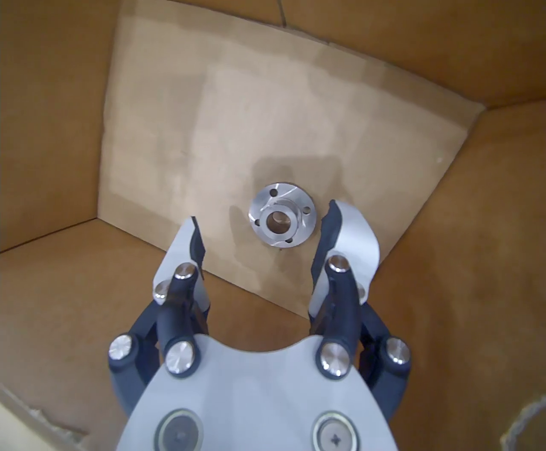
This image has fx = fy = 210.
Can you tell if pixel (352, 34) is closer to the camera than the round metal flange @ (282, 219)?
yes
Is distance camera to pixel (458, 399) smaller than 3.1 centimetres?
no
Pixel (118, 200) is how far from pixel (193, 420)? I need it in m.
roughly 0.227 metres
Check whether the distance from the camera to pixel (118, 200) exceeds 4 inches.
yes
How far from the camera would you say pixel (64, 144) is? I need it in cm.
roughly 16.5 centimetres
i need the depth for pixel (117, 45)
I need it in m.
roughly 0.161 metres
